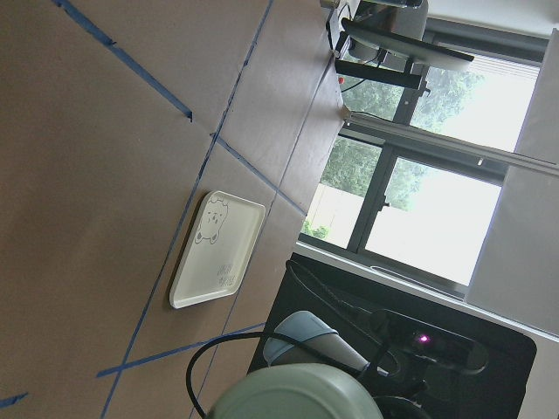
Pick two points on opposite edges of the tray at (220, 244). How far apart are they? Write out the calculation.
True size ≈ 22.4 cm
Edges: (199, 302), (237, 197)
Size in the image = sqrt((237 - 199)^2 + (302 - 197)^2) = 112 px
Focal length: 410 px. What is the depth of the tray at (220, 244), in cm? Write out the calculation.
Depth = focal length * true size / size in the image = 410 * 22.4 / 112 = 82.0 cm
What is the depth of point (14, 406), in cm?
45.1
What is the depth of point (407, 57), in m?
1.073
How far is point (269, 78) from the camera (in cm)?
78.7
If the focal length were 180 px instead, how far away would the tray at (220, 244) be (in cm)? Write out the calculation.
Depth = focal length * true size / size in the image = 180 * 22.4 / 112 = 36.0 cm
